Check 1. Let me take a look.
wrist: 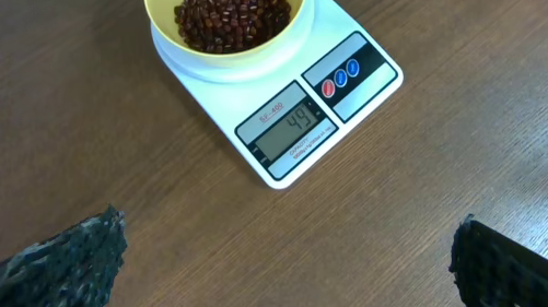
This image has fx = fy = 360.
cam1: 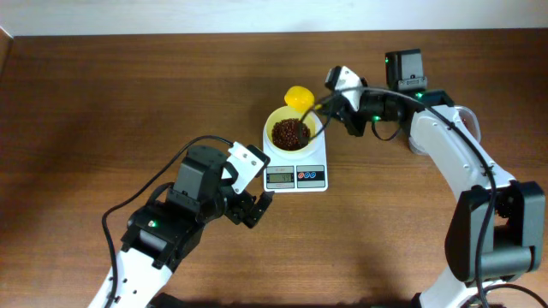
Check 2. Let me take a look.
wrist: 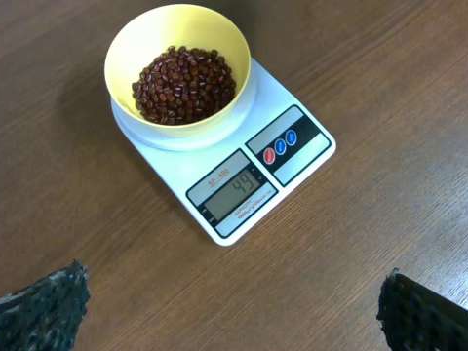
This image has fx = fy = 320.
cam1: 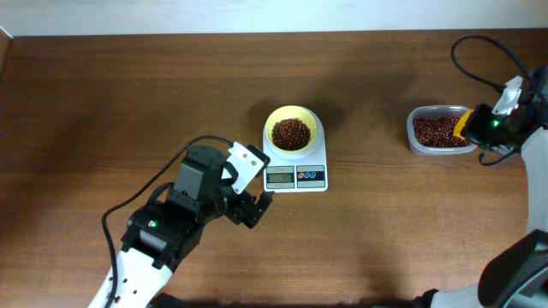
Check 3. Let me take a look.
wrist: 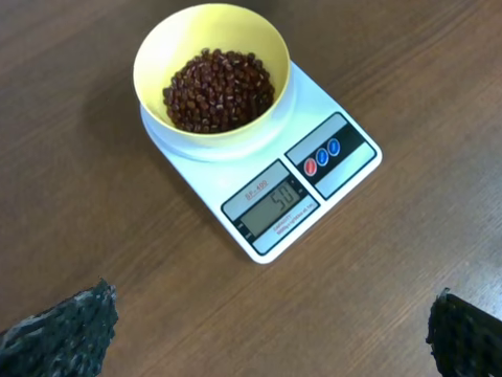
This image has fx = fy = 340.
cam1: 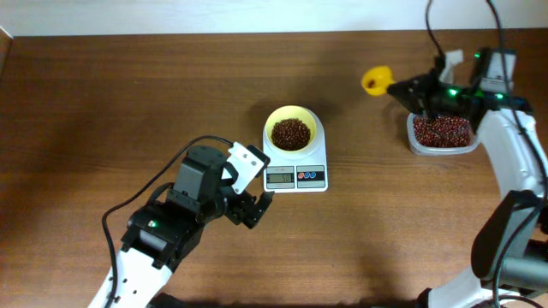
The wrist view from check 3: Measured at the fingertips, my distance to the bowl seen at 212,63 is 10.2 in.
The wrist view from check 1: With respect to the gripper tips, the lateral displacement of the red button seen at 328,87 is 1.2 in right.
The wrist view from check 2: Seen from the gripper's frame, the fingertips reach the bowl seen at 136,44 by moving 3.6 in left, 2.1 in up and 9.3 in forward.
